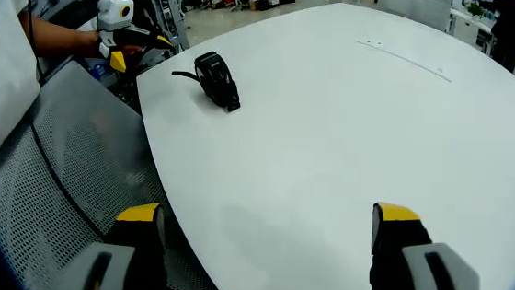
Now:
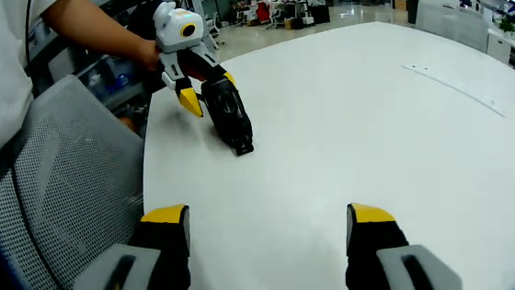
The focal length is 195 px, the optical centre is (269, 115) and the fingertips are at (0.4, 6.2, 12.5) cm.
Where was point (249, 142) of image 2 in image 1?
[236, 101]
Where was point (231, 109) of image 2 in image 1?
[222, 75]
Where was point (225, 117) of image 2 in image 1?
[218, 82]
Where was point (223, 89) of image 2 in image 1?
[215, 61]
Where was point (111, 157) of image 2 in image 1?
[115, 134]
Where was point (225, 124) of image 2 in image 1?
[217, 88]
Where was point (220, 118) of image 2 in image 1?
[213, 83]
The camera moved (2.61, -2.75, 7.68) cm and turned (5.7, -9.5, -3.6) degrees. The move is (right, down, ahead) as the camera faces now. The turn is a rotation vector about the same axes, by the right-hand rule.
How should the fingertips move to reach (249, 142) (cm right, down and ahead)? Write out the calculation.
In image 1: (236, 101)
Lens distortion: small
With the camera's turn undone = (236, 101) rotated by (-5.7, 9.5, 3.6) degrees = (269, 120)
Disparity in y = 120 - 142 = -22 px
Pixels from centre = 120 - 115 = 5 px
Depth = (focal length * move down - pixels from centre * move ahead) / disparity = (195 * (-2.75) - 5 * 7.68) / (-22) = (-536.25 - 38.4) / (-22) = -574.65 / (-22) = 26.1 cm
Right of the camera = (x - centre x) * depth / focal length = (249 - 269) * 26.1 / 195 = -2.7 cm
Down from the camera = (y - centre y) * depth / focal length = (142 - 115) * 26.1 / 195 = 3.6 cm
Offset = (right, down, depth) - fingertips = (-2.7, 3.6, 26.1) - (0.4, 6.2, 12.5) = (-3.1, -2.6, 13.6) cm
Between the fingers? no
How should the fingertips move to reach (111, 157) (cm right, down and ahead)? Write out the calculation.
In image 1: (115, 134)
Lens distortion: too large to triangulate
Depth by eye: about 21.8 cm
Right of the camera: about -24.0 cm
Down from the camera: about 6.5 cm
Offset = (right, down, depth) - fingertips = (-24.0, 6.5, 21.8) - (0.4, 6.2, 12.5) = (-24.4, 0.3, 9.3) cm
Between the fingers? no
